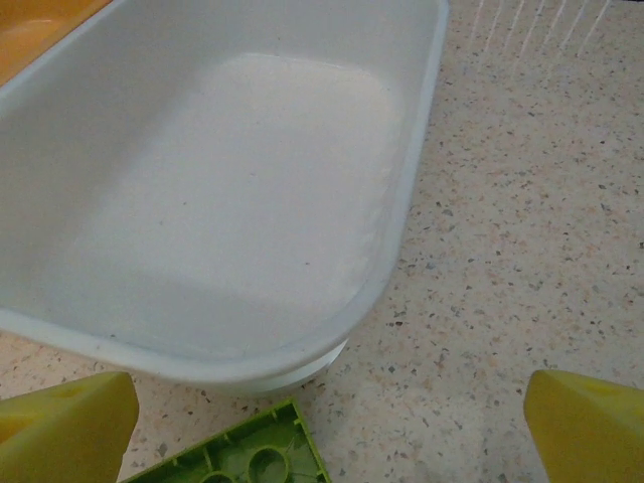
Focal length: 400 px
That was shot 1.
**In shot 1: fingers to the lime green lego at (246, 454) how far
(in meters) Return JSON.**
{"answer_m": 0.056}

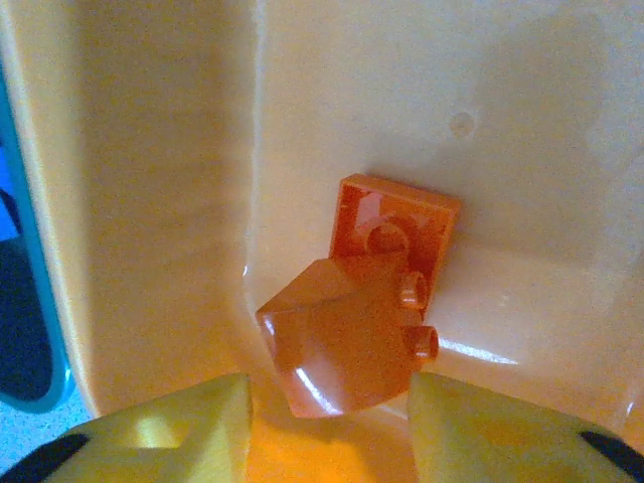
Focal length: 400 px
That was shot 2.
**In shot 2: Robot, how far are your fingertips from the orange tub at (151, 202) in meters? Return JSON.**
{"answer_m": 0.071}

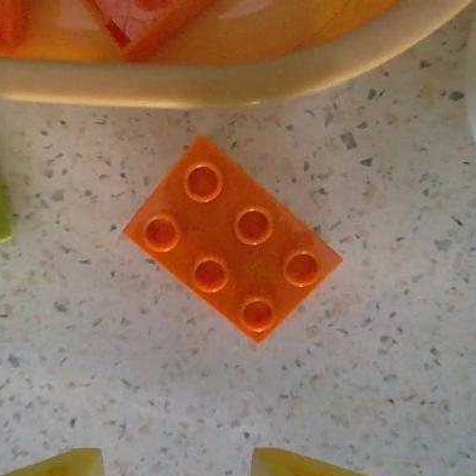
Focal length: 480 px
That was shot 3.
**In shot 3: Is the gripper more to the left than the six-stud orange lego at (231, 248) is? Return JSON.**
{"answer": true}

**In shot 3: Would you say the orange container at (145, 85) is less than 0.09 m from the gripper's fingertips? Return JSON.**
{"answer": true}

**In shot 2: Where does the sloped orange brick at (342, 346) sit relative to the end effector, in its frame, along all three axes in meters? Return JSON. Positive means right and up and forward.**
{"right_m": 0.003, "up_m": 0.009, "forward_m": 0.006}

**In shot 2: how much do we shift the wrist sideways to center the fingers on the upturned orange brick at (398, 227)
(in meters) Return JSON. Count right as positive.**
{"right_m": 0.019}

